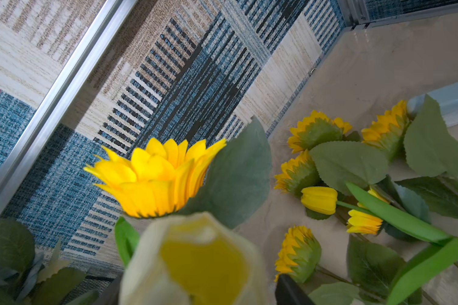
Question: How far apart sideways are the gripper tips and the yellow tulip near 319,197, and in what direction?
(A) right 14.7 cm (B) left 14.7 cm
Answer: (A)

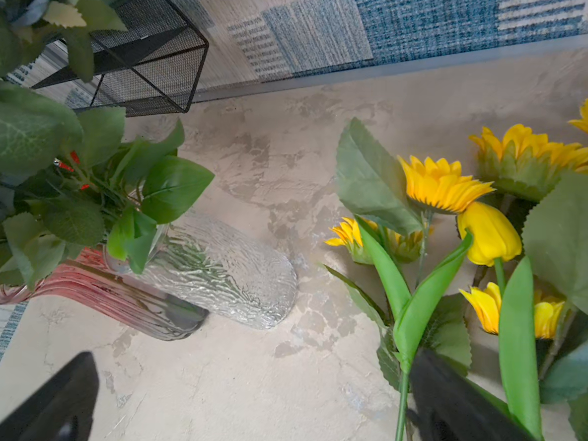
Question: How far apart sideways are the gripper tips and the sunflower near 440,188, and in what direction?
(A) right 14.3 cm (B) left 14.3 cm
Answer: (A)

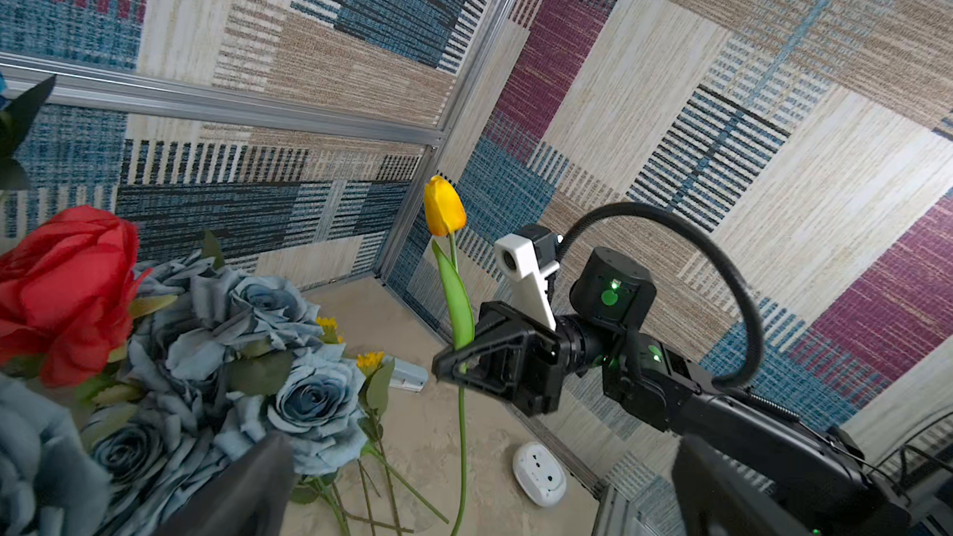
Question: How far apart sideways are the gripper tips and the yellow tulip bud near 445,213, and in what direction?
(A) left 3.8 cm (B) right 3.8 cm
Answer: (A)

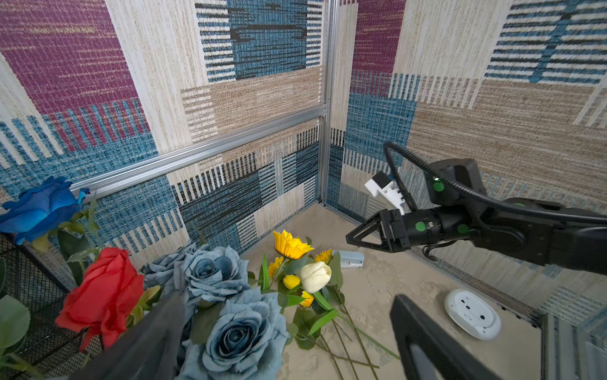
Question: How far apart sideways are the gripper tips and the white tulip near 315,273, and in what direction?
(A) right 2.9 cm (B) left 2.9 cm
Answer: (A)

